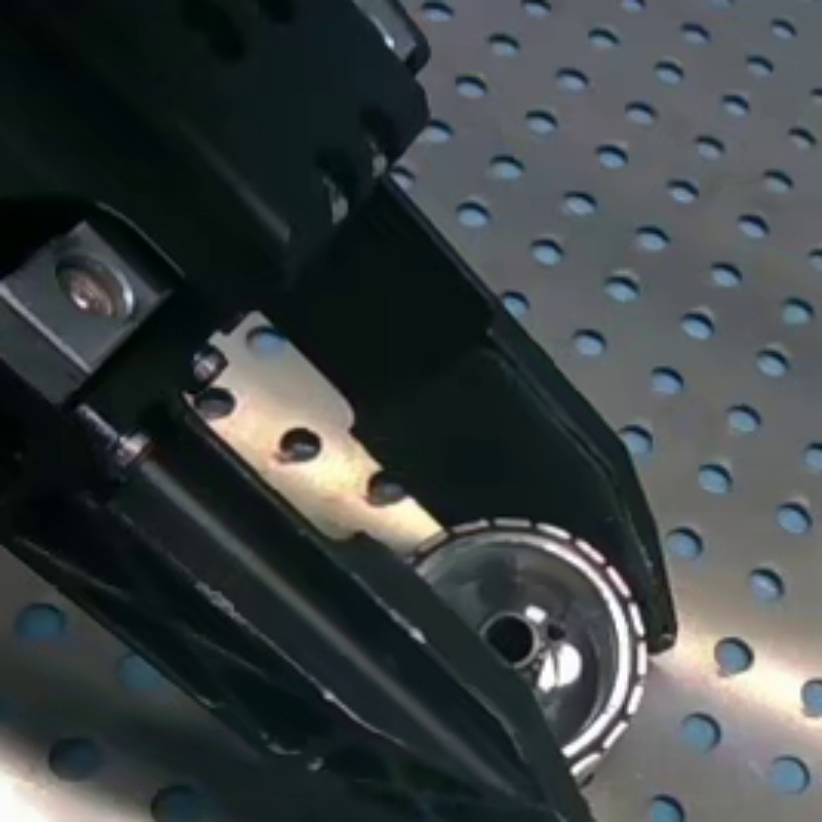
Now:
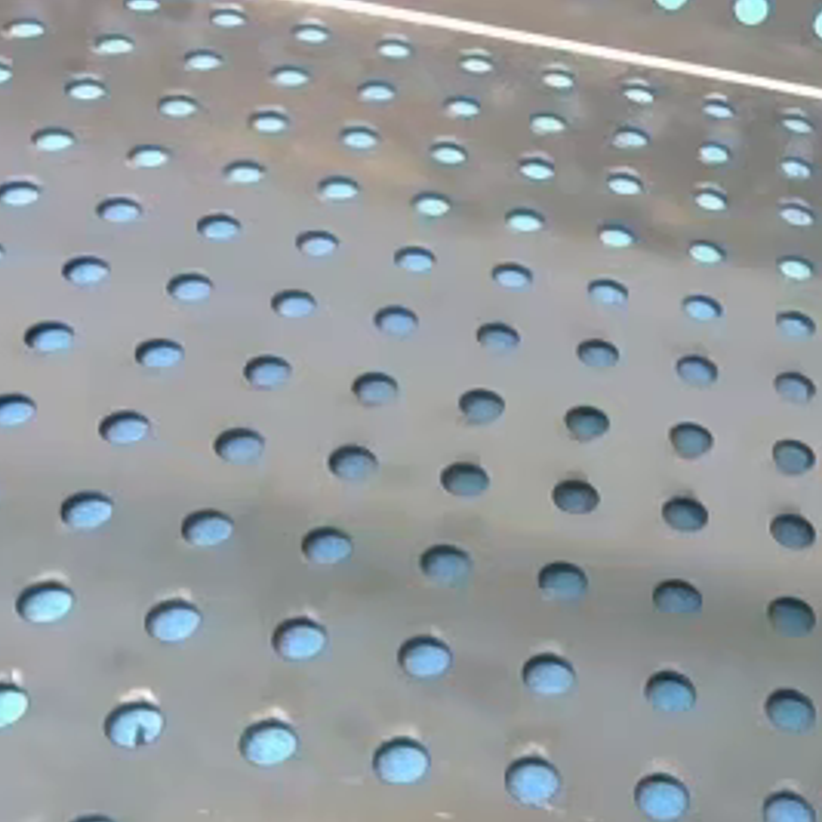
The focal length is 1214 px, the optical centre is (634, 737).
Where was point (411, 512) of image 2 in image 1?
out of view
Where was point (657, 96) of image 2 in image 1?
out of view
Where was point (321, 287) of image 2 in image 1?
out of view
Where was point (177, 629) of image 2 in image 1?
out of view
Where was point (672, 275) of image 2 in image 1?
out of view
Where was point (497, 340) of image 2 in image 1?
out of view
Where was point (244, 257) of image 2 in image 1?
out of view
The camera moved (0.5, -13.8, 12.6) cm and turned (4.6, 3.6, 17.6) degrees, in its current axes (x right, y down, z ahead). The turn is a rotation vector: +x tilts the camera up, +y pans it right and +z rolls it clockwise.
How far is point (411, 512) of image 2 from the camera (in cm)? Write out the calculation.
In image 1: out of view, so can't triangulate
Depth by eye ≈ 18.5 cm
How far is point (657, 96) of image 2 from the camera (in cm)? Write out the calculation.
In image 1: out of view, so can't triangulate
Depth by eye ≈ 25.6 cm
